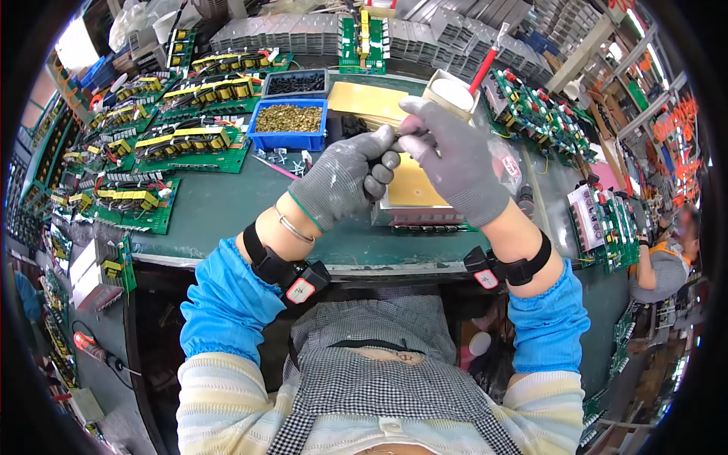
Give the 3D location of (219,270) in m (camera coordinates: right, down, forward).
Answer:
(-0.157, 0.051, 0.219)

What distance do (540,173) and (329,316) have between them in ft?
2.235

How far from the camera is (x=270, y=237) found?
239mm

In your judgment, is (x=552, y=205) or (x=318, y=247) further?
(x=552, y=205)

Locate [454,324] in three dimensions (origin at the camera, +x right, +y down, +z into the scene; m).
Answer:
(0.347, 0.378, 0.769)

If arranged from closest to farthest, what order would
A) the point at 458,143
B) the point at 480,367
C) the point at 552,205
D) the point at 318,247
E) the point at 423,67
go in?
the point at 458,143 → the point at 318,247 → the point at 552,205 → the point at 423,67 → the point at 480,367

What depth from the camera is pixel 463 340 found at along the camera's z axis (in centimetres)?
73.5

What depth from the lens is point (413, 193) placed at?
1.056ft

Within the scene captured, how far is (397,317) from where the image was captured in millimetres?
480

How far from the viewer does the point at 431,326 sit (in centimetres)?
47.9

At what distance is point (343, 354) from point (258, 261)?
156 millimetres

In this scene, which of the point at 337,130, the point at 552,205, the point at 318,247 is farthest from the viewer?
the point at 552,205

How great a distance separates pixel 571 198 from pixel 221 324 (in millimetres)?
811

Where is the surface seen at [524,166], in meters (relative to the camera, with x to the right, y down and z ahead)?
(0.426, -0.150, 0.487)

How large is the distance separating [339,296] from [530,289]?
44.2 centimetres

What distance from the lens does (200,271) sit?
0.228 metres

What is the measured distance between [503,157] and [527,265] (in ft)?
1.072

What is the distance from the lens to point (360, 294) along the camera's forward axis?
54.5 centimetres

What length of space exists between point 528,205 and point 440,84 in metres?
0.318

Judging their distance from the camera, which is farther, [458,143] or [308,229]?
[308,229]

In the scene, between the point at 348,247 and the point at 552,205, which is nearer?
the point at 348,247

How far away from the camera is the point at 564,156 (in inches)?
21.54

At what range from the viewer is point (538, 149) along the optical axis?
53.0 cm
